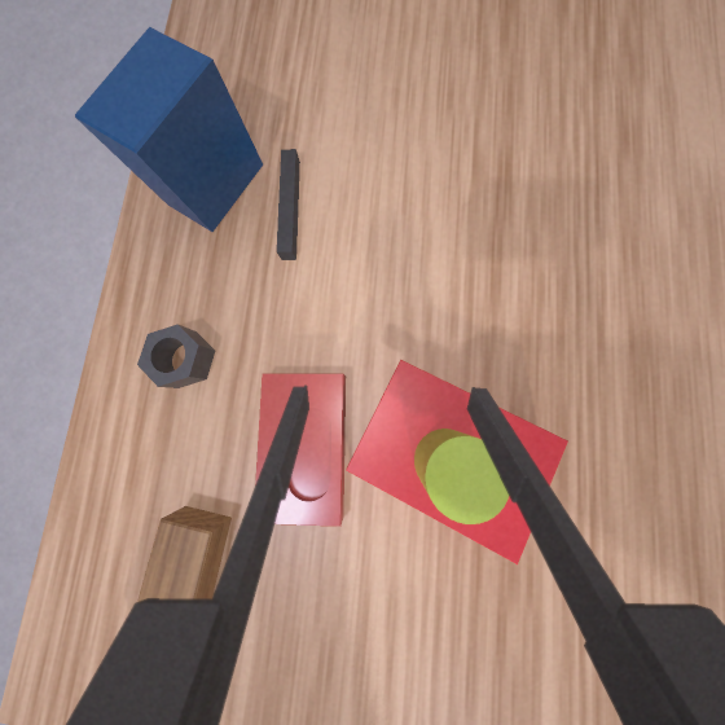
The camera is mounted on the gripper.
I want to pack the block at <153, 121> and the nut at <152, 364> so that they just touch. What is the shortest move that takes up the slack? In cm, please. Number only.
8.1
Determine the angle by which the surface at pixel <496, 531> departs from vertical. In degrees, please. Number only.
90
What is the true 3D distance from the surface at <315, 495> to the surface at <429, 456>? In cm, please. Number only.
9.2
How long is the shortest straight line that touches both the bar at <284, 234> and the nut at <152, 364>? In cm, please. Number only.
8.5
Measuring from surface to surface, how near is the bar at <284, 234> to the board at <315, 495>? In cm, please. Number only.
9.1
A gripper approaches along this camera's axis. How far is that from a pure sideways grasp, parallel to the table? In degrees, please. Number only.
81
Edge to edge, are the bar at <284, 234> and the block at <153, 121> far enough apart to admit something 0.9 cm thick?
yes
